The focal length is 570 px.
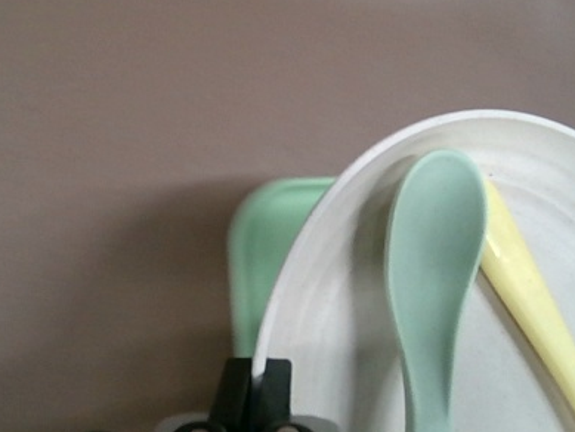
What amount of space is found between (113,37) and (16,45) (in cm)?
4.3

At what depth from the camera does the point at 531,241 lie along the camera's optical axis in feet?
0.72

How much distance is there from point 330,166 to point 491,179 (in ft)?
0.39

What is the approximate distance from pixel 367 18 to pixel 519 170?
0.523ft

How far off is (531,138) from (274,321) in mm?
113

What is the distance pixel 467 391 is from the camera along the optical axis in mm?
206

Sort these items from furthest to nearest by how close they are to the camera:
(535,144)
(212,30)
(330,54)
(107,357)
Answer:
(330,54)
(212,30)
(107,357)
(535,144)

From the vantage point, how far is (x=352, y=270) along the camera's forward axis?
191 millimetres

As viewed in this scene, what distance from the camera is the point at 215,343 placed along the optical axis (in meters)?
0.29

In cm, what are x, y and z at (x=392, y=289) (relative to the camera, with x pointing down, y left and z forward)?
(2.4, -3.4, 18.6)

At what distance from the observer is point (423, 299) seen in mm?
189

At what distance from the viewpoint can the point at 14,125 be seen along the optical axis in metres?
0.26

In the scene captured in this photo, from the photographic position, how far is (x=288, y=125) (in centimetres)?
30.8

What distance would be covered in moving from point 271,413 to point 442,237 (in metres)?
0.09

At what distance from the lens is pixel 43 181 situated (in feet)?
0.86

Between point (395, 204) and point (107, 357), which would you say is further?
point (107, 357)

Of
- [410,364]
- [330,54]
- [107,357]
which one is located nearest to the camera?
[410,364]

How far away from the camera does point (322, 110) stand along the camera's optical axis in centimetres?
31.6

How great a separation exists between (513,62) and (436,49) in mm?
59

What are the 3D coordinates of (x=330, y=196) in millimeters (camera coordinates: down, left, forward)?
(-6, -13, 180)

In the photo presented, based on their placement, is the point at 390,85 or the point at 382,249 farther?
the point at 390,85

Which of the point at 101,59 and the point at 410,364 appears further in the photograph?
the point at 101,59

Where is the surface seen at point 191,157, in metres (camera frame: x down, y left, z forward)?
(-0.029, 0.048, 0.288)
